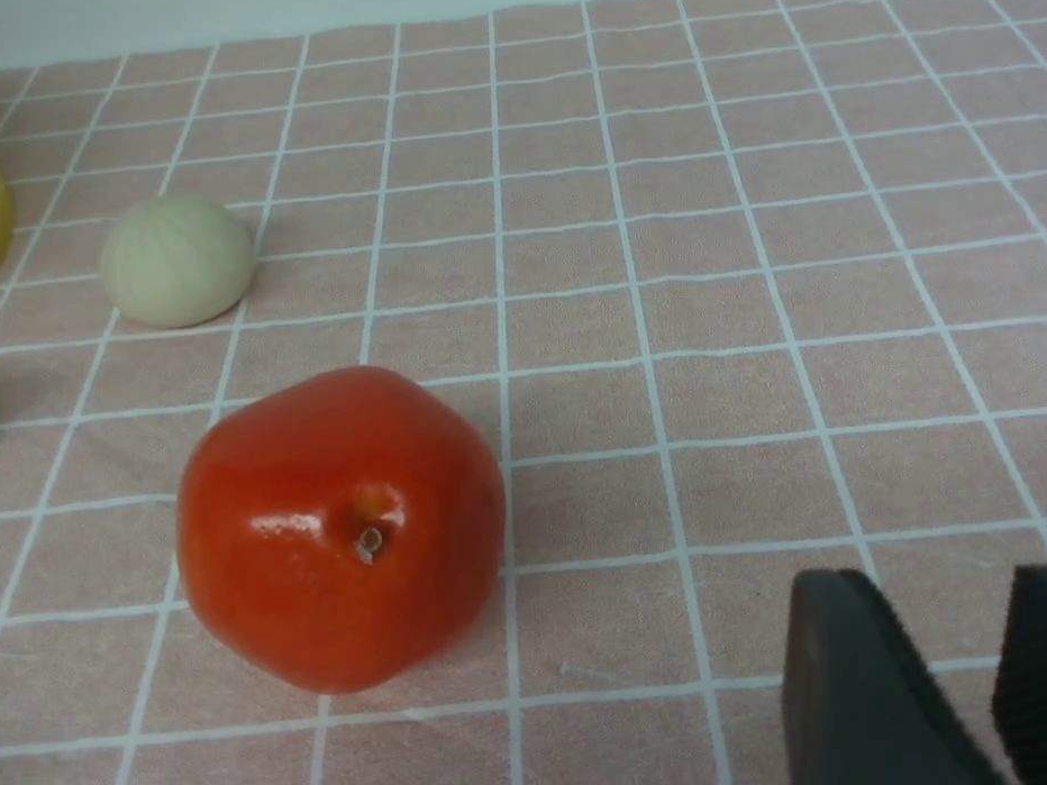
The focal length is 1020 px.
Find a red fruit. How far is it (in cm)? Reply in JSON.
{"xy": [338, 526], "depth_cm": 22.0}
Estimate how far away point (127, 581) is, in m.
0.297
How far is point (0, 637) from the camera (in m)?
0.287
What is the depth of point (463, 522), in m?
0.235
